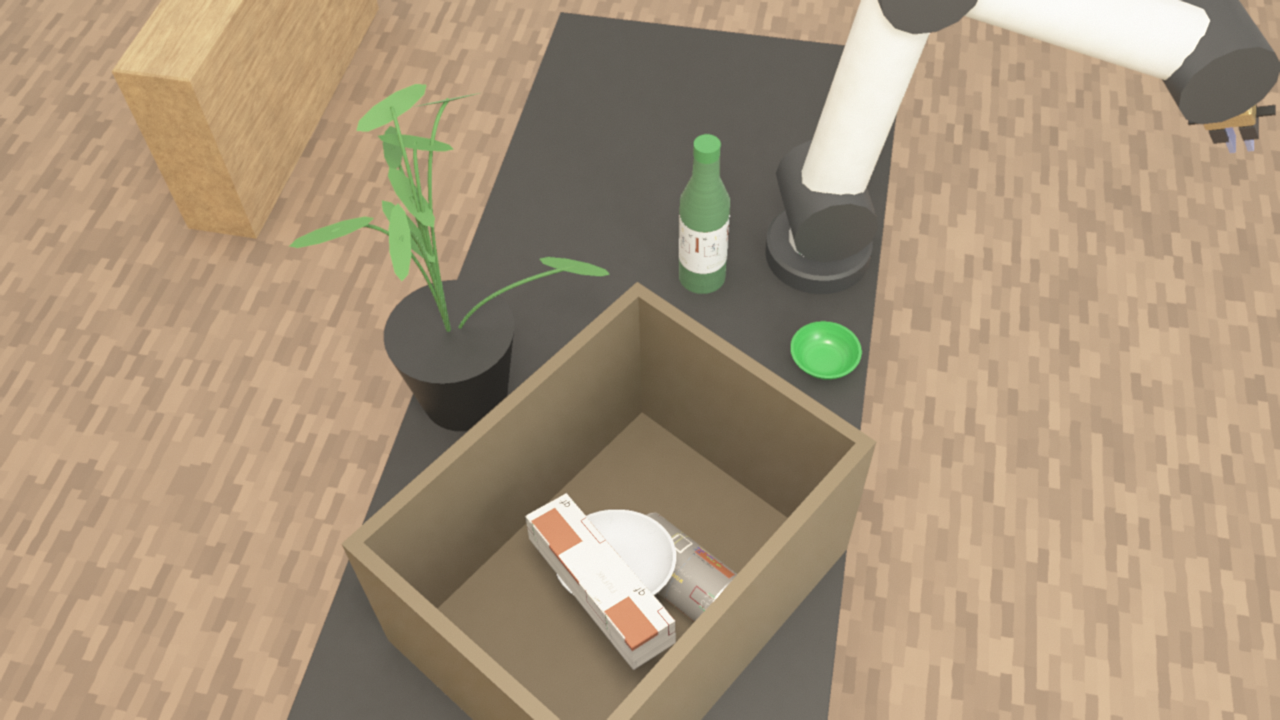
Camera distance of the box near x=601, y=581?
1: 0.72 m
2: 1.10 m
2

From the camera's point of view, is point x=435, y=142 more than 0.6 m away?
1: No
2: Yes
2

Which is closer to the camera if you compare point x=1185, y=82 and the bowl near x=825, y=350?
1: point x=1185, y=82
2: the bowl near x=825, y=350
1

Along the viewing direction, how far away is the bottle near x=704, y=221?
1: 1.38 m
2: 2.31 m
1

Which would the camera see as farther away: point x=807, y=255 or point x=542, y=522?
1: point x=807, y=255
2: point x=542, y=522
1

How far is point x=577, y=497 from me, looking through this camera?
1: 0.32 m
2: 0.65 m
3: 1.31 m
3

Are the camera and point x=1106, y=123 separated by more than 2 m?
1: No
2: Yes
2

